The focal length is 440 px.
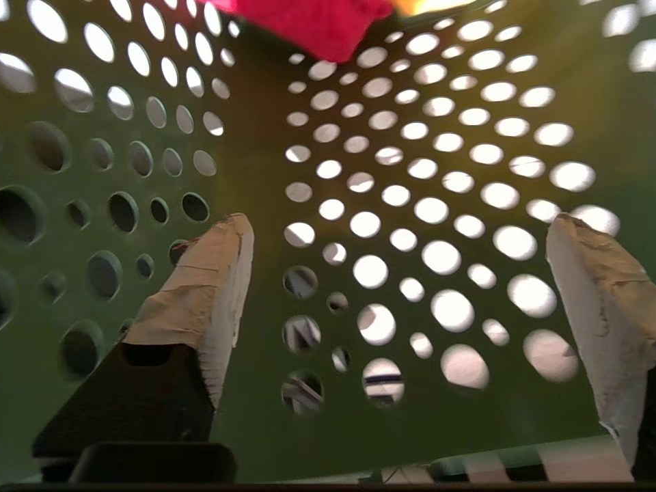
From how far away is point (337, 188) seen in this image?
0.903ft

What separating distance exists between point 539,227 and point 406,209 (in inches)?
2.91

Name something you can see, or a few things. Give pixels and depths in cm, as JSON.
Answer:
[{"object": "red garment", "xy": [309, 21], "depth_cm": 29.4}]

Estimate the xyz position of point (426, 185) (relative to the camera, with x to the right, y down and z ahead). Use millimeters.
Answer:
(59, -36, 261)

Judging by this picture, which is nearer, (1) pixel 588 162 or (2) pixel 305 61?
(1) pixel 588 162

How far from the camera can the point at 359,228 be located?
10.13 inches

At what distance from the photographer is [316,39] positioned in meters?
0.305

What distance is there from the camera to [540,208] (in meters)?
0.233

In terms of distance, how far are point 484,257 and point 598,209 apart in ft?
0.212

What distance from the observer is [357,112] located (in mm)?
298

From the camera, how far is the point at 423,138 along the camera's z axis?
27.6cm

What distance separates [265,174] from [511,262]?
0.518 feet

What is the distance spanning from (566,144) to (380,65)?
5.45 inches

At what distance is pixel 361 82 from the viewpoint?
0.308m

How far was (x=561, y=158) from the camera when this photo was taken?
24.0cm

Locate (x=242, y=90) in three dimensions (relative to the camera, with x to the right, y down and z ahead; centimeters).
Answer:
(-5.8, -10.6, 30.6)
